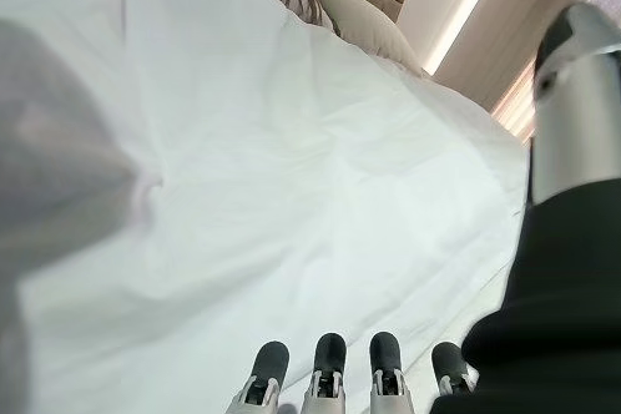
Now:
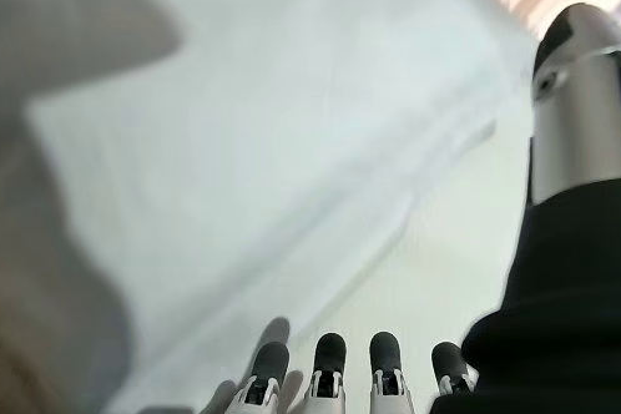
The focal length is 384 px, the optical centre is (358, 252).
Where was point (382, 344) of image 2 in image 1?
on the gripper
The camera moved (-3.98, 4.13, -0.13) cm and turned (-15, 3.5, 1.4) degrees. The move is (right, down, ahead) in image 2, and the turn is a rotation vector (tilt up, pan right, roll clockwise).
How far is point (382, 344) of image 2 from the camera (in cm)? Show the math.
Match in image 1: it moves with the camera, so can't triangulate
Estimated depth: about 19.1 cm
